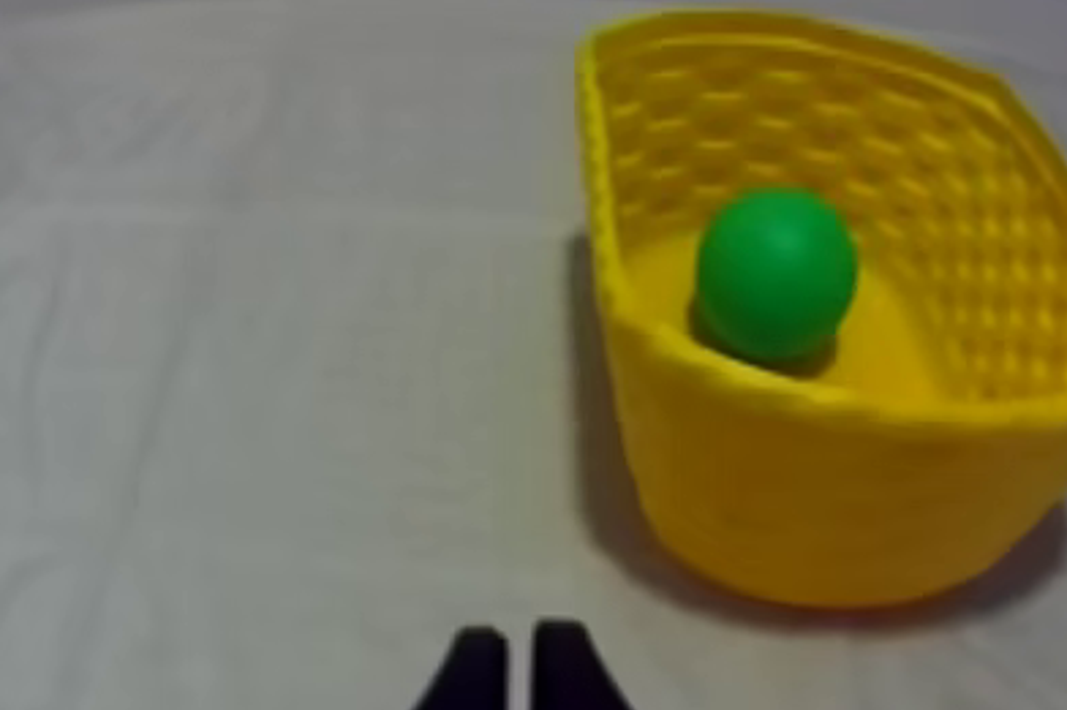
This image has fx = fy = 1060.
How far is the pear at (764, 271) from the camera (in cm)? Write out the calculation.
Actual size ~ 5.8 cm
Edge pixels: (698, 250), (851, 300)
Size in pixels = sqrt((851 - 698)**2 + (300 - 250)**2) = 161 px
Distance from the camera = focal length * actual size / size in pixels = 1060 * 5.8 / 161 = 38.2 cm
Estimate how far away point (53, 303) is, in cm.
38.5
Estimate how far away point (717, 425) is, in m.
0.26
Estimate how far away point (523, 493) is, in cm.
34.3
